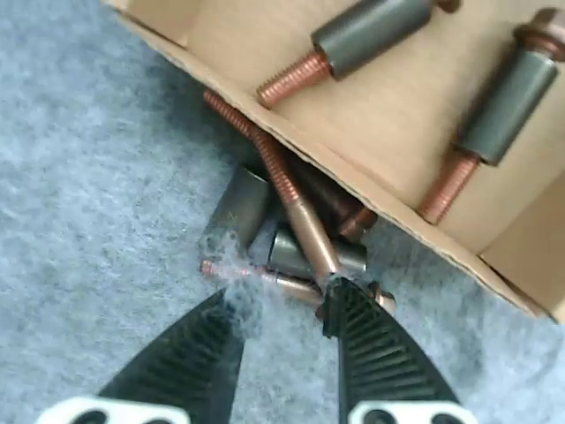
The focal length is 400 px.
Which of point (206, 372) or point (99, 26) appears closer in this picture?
point (206, 372)

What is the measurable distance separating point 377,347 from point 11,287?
14.9 centimetres

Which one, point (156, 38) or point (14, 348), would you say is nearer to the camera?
point (156, 38)

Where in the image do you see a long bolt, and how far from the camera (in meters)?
(282, 182), 0.132 meters

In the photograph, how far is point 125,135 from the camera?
0.15 m

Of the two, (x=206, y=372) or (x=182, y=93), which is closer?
(x=206, y=372)

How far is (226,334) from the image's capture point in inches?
4.01

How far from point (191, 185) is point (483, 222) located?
0.11 metres

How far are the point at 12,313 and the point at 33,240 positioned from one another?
3.4 centimetres

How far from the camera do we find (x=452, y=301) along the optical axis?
15.8 centimetres

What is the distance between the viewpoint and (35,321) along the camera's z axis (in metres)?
0.16

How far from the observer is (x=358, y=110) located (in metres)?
0.14

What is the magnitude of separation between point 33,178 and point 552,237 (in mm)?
186

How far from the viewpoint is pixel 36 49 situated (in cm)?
14.1

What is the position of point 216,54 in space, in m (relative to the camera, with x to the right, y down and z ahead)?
(-0.027, -0.055, 0.140)

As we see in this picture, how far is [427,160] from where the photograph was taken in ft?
0.48

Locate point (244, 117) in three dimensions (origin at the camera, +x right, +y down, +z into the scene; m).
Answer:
(-0.017, -0.033, 0.138)

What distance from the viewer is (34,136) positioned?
0.485 ft
